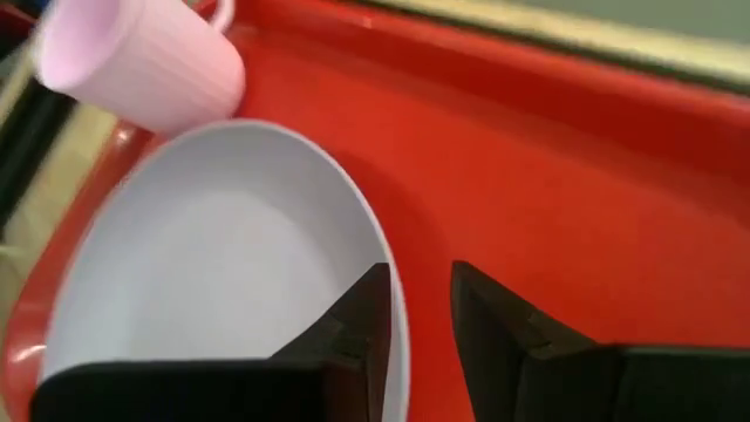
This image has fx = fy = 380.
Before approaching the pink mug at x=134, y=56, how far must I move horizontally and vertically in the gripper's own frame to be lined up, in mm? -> 144 mm left; 63 mm up.
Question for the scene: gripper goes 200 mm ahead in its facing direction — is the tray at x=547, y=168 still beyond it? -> No.
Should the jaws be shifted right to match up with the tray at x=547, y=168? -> Yes.
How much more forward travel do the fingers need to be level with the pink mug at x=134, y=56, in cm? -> 12.4 cm.
